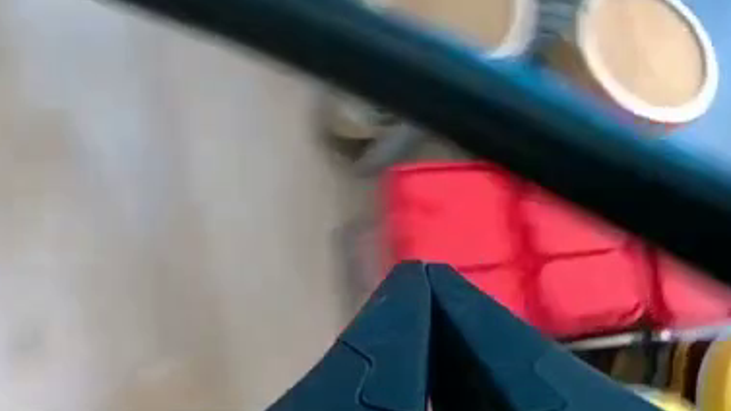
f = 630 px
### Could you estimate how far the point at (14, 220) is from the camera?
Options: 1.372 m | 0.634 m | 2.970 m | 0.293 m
0.293 m

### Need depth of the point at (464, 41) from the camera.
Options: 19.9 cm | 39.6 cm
19.9 cm

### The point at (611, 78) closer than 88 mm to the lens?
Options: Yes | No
No

